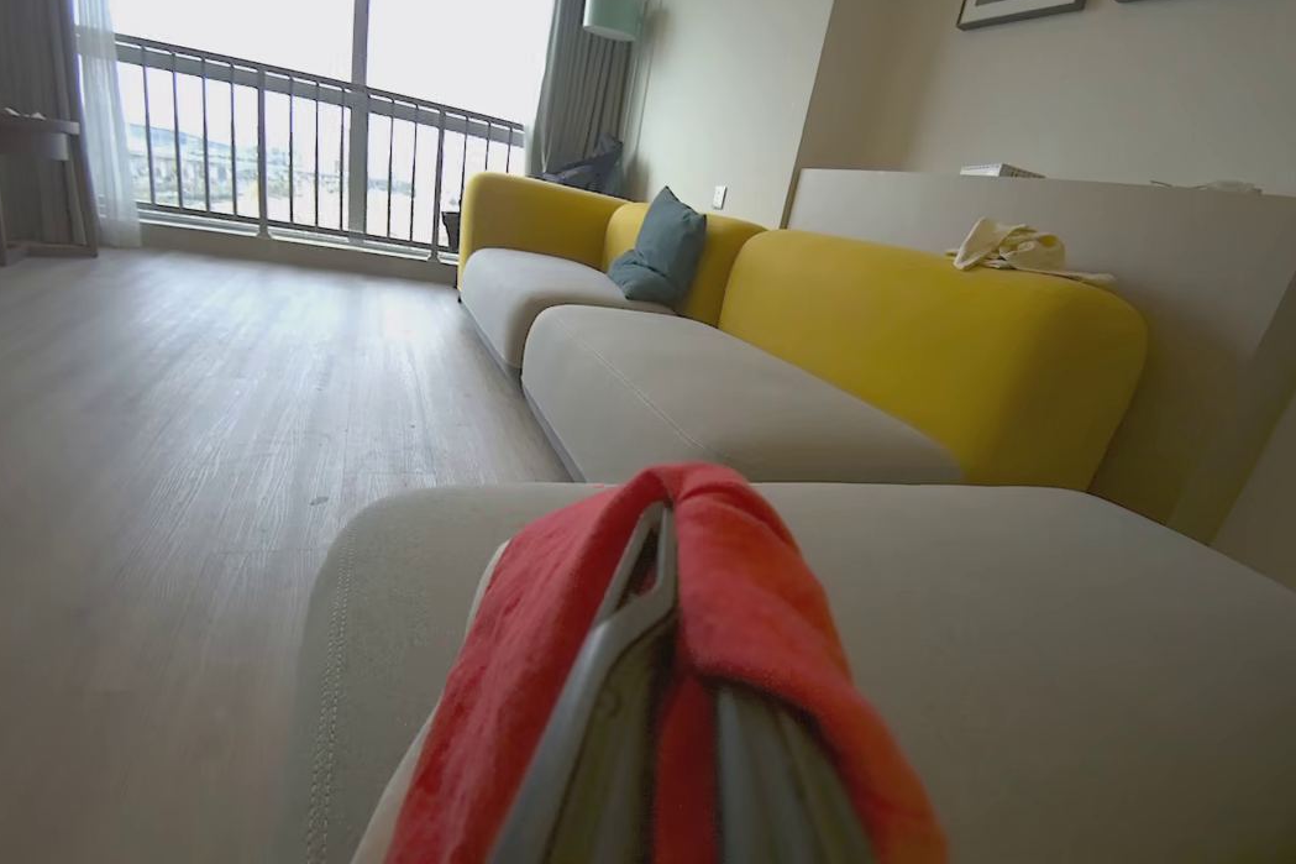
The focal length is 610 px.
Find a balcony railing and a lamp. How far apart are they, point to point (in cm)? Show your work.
Balcony railing: at (351, 163), depth ≈ 313.7 cm
Lamp: at (614, 6), depth ≈ 310.3 cm
Offset in the image plane ≈ 157.6 cm
Depth offset = 313.7 - 310.3 = 3.4 cm
Distance = √(offset in the image plane² + depth offset²) = √(157.6² + 3.4²) = 157.6 cm
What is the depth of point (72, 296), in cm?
197.4
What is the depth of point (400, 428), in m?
1.524
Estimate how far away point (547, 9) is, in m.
3.240
